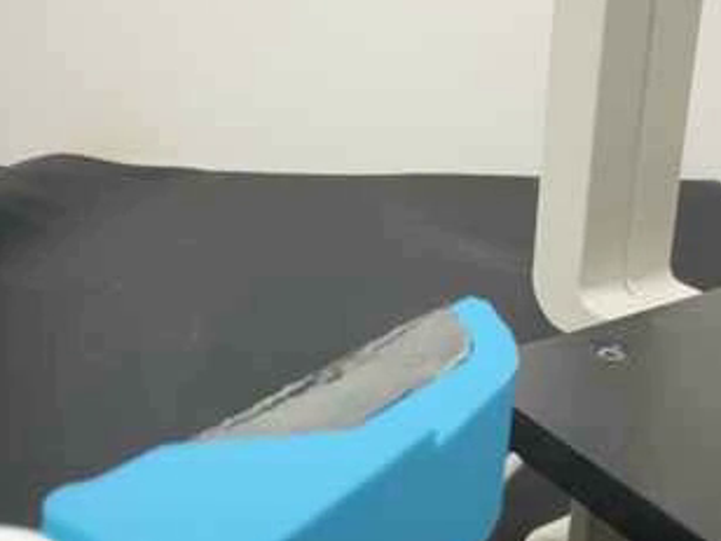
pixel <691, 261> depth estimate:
37 inches
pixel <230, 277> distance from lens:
32 inches
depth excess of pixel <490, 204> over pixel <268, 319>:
10 inches
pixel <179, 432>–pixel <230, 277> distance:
9 inches
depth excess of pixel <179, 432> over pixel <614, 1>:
13 inches
